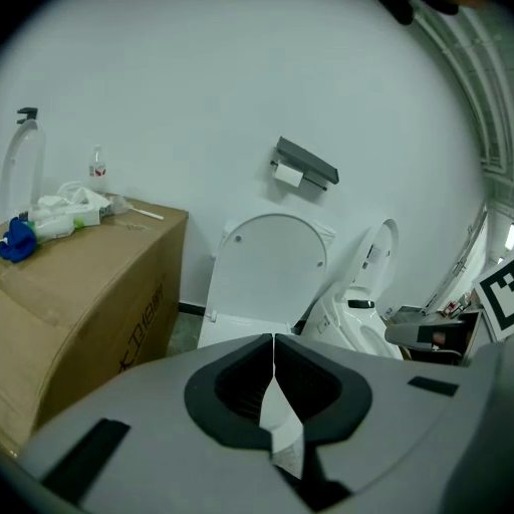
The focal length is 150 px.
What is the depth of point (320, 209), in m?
0.714
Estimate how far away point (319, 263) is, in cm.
49.0
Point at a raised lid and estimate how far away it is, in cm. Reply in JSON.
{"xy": [272, 265], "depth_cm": 46.2}
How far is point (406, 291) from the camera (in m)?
1.276
